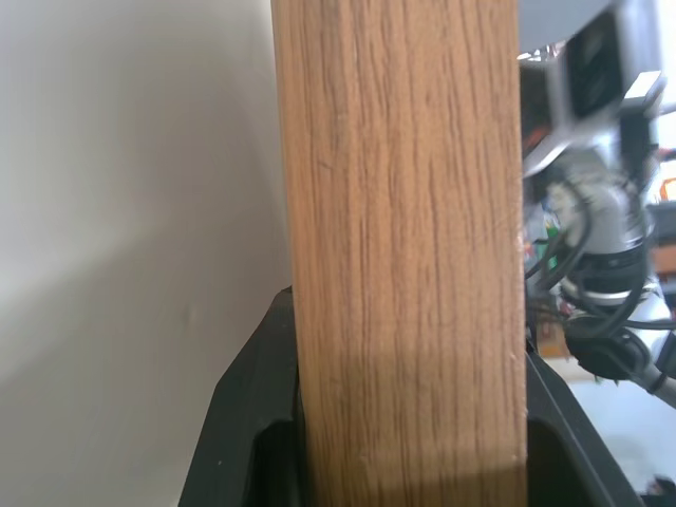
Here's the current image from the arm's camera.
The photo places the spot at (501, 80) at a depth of 2 in.
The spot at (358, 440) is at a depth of 2 in.
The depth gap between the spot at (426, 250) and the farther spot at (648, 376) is 11 in.
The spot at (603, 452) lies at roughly 2 in from the camera.
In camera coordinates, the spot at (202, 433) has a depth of 2 in.
